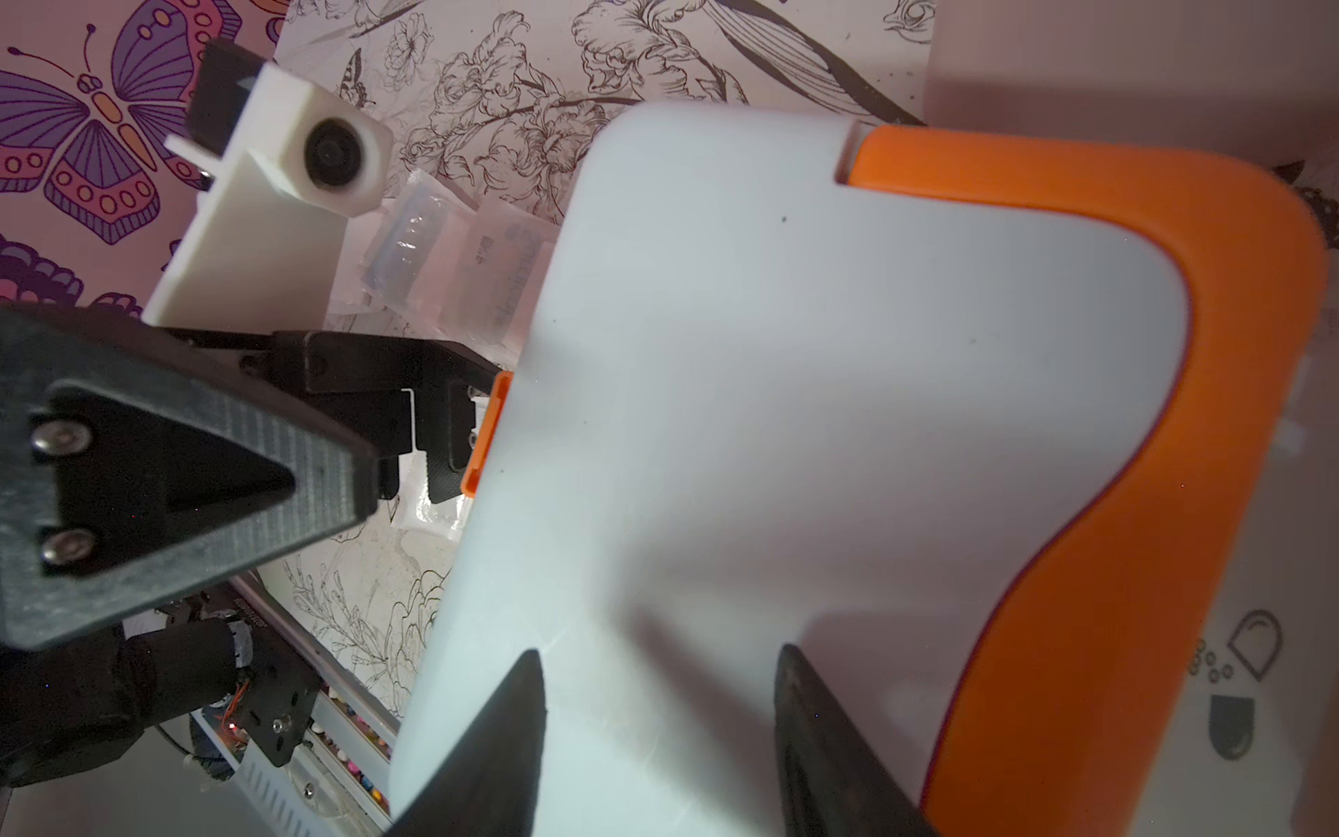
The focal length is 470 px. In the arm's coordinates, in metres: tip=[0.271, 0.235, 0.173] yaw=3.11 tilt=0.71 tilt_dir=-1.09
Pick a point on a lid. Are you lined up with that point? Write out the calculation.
Lid: pixel (761, 434)
Where the gripper would land if it went straight down: (681, 658)
Offset right in the picture ≈ 0.020 m
Offset up in the picture ≈ 0.047 m
Picture right, in the arm's axes = (cos(yaw), sin(yaw)) = (cos(3.11), sin(3.11)) = (-1.000, 0.032)
Picture up, in the arm's axes = (-sin(yaw), cos(yaw)) = (-0.032, -1.000)
Move = offset right × picture right + offset up × picture up = 0.020 × (-1.000, 0.032) + 0.047 × (-0.032, -1.000) = (-0.022, -0.046) m
New position = tip + move = (0.271, 0.235) + (-0.022, -0.046) = (0.249, 0.189) m
Distance to move = √((-0.022)² + (-0.046)²) = 0.051 m
Lined up (within 0.02 m)? 0.051 ≥ 0.02, so no
